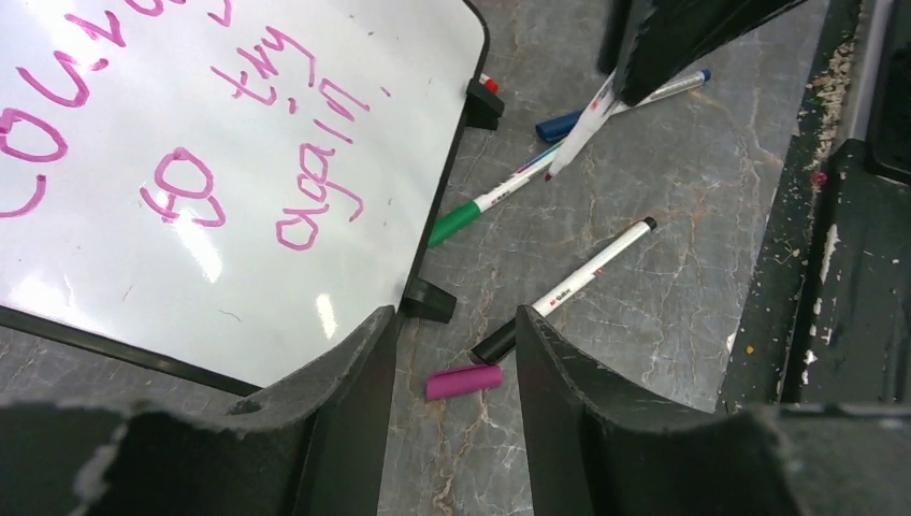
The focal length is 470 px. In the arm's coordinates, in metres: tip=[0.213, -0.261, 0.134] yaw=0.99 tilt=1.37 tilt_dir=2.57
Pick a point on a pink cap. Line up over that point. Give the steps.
Pink cap: pixel (453, 382)
Where the gripper would land: (476, 398)
Gap right in the picture ≈ -0.012 m
Gap up in the picture ≈ 0.007 m
Picture right, in the arm's axes = (cos(yaw), sin(yaw)) = (cos(0.99), sin(0.99)) = (0.549, 0.836)
Picture up, in the arm's axes = (-sin(yaw), cos(yaw)) = (-0.836, 0.549)
Move = gap right · picture right + gap up · picture up = -0.012 · (0.549, 0.836) + 0.007 · (-0.836, 0.549) = (-0.012, -0.006) m
Goal = tip + move = (0.213, -0.261) + (-0.012, -0.006) = (0.201, -0.267) m
Length of the move = √((-0.012)² + (-0.006)²) = 0.013 m
Already lined up (within 0.02 m)? 0.013 < 0.02, so yes
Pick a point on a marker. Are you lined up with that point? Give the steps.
Marker: pixel (497, 344)
Where the gripper would land: (476, 398)
Gap right in the picture ≈ 0.013 m
Gap up in the picture ≈ 0.026 m
Picture right, in the arm's axes = (cos(yaw), sin(yaw)) = (cos(0.99), sin(0.99)) = (0.549, 0.836)
Picture up, in the arm's axes = (-sin(yaw), cos(yaw)) = (-0.836, 0.549)
Move = gap right · picture right + gap up · picture up = 0.013 · (0.549, 0.836) + 0.026 · (-0.836, 0.549) = (-0.015, 0.025) m
Goal = tip + move = (0.213, -0.261) + (-0.015, 0.025) = (0.198, -0.236) m
Length of the move = √((-0.015)² + 0.025²) = 0.029 m
Lined up (within 0.02 m)? 0.029 ≥ 0.02, so no
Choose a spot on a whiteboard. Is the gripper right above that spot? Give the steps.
Whiteboard: pixel (229, 128)
Where the gripper would land: (476, 398)
Gap right in the picture ≈ -0.103 m
Gap up in the picture ≈ 0.096 m
Picture right, in the arm's axes = (cos(yaw), sin(yaw)) = (cos(0.99), sin(0.99)) = (0.549, 0.836)
Picture up, in the arm's axes = (-sin(yaw), cos(yaw)) = (-0.836, 0.549)
Move = gap right · picture right + gap up · picture up = -0.103 · (0.549, 0.836) + 0.096 · (-0.836, 0.549) = (-0.137, -0.033) m
Goal = tip + move = (0.213, -0.261) + (-0.137, -0.033) = (0.076, -0.294) m
Length of the move = √((-0.137)² + (-0.033)²) = 0.141 m
Lined up (within 0.02 m)? 0.141 ≥ 0.02, so no
